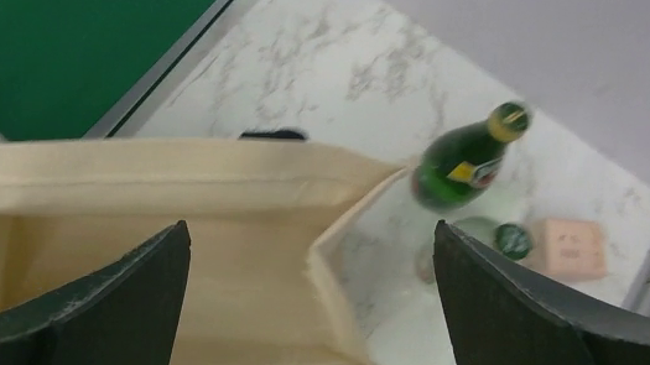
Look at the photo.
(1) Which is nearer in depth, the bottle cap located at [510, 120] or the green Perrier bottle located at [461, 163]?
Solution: bottle cap
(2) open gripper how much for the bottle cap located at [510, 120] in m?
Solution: 0.031
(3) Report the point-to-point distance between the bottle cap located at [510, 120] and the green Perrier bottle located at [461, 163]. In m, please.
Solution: 0.069
